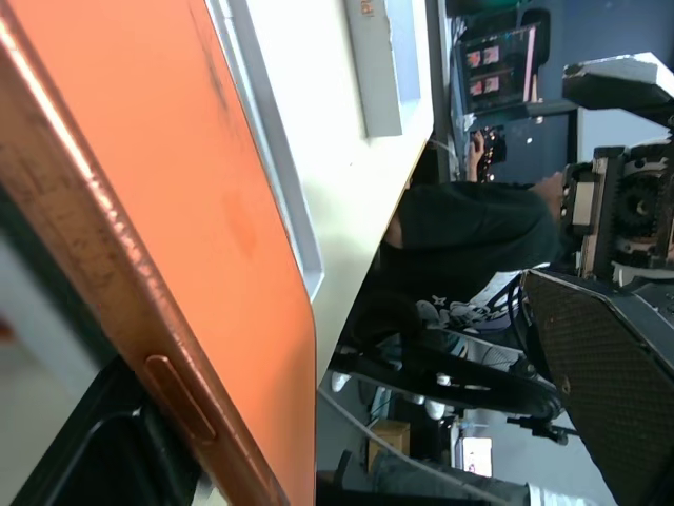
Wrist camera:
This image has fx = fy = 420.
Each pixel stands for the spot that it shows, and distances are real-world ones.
> How far from point column 117, row 275 is point column 361, row 75? No need to be exact.
Somewhere around 32 centimeters.
> What's the depth to point column 570, row 408? No need to be exact.
I'd estimate 8 centimeters.
> What's nearer the camera in this picture, point column 203, row 423 or point column 361, row 75?
Should be point column 203, row 423.
> Is point column 418, row 311 or point column 135, row 227 the nearer one?
point column 135, row 227
